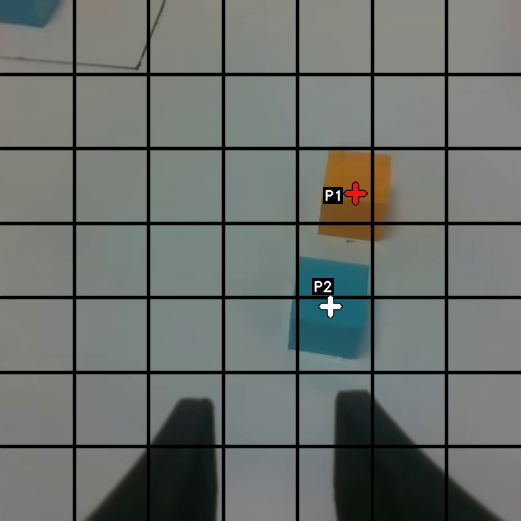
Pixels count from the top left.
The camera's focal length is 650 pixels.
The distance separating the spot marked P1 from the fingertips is 30.0 centimetres.
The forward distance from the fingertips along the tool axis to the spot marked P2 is 22.2 centimetres.
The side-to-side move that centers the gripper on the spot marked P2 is 4.4 centimetres right.
